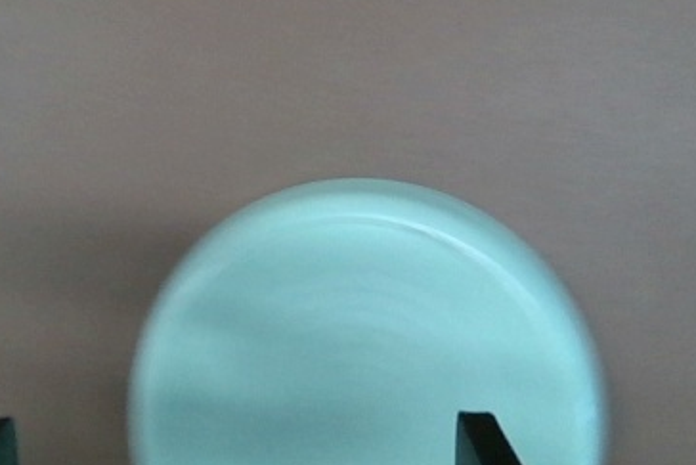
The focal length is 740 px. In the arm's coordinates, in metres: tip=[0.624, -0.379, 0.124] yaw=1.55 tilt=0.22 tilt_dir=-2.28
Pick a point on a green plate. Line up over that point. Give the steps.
Green plate: pixel (368, 381)
Where the gripper would land: (315, 327)
Error right in the picture ≈ 0.019 m
Error up in the picture ≈ -0.020 m
Picture right, in the arm's axes = (cos(yaw), sin(yaw)) = (cos(1.55), sin(1.55)) = (0.021, 1.000)
Picture up, in the arm's axes = (-sin(yaw), cos(yaw)) = (-1.000, 0.021)
Move = error right × picture right + error up × picture up = 0.019 × (0.021, 1.000) + (-0.020) × (-1.000, 0.021) = (0.020, 0.019) m
Target = tip + move = (0.624, -0.379) + (0.020, 0.019) = (0.644, -0.360) m
Distance to move = √(0.020² + 0.019²) = 0.028 m
Already lined up (within 0.02 m)? 0.028 ≥ 0.02, so no
